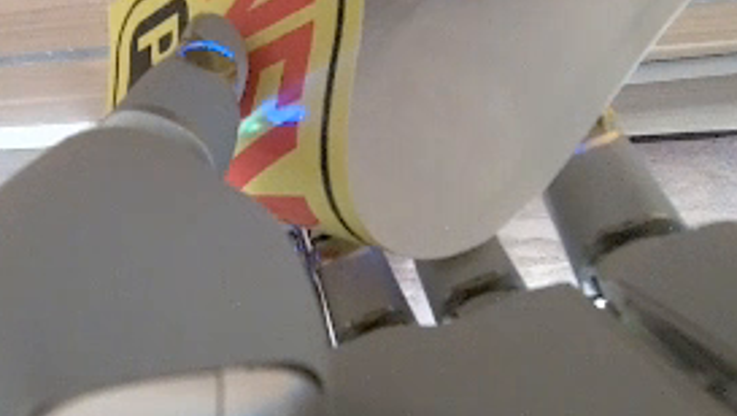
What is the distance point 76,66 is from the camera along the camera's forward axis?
28.7 cm

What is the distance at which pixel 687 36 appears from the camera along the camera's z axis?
383mm

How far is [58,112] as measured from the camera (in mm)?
389

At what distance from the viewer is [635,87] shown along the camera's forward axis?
43.8 cm

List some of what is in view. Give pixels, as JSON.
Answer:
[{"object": "curled sticker", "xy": [274, 14]}]

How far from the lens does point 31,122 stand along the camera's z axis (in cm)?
41.3
